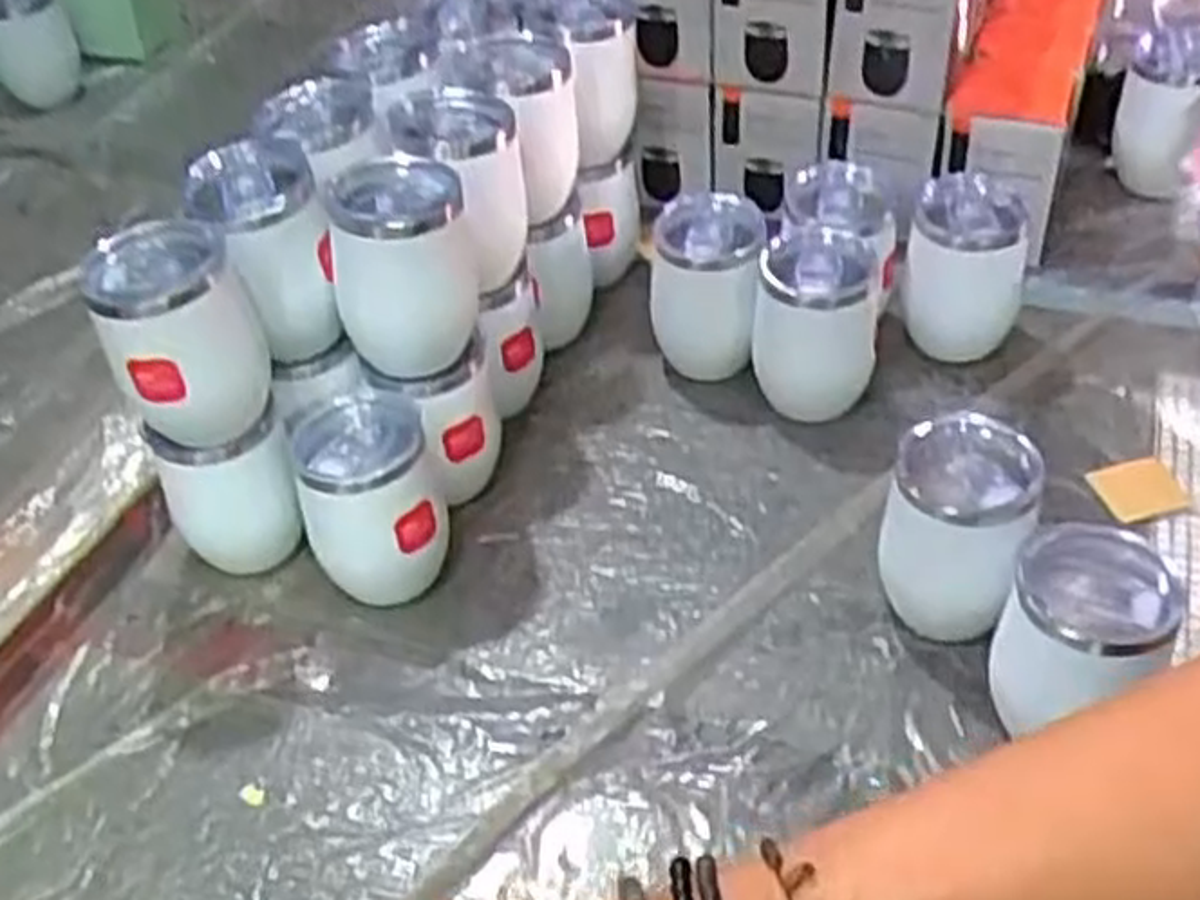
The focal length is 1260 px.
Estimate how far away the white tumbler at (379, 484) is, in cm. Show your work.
Edge pixels: (339, 396), (402, 605)
Physical span ≈ 13.5 cm
Span in pixels = sqrt((402 - 339)^2 + (605 - 396)^2) = 218 px
Distance = focal length * physical span / span in pixels = 1260 * 13.5 / 218 = 78.0 cm
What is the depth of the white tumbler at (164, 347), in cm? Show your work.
Edge pixels: (137, 223), (226, 444)
Physical span ≈ 13.9 cm
Span in pixels = sqrt((226 - 137)^2 + (444 - 223)^2) = 238 px
Distance = focal length * physical span / span in pixels = 1260 * 13.9 / 238 = 73.6 cm
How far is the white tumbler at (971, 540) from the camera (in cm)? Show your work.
Edge pixels: (983, 413), (933, 641)
Physical span ≈ 13.4 cm
Span in pixels = sqrt((983 - 933)^2 + (641 - 413)^2) = 233 px
Distance = focal length * physical span / span in pixels = 1260 * 13.4 / 233 = 72.5 cm
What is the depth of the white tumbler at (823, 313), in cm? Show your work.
Edge pixels: (821, 225), (809, 423)
Physical span ≈ 13.9 cm
Span in pixels = sqrt((821 - 809)^2 + (423 - 225)^2) = 198 px
Distance = focal length * physical span / span in pixels = 1260 * 13.9 / 198 = 88.5 cm
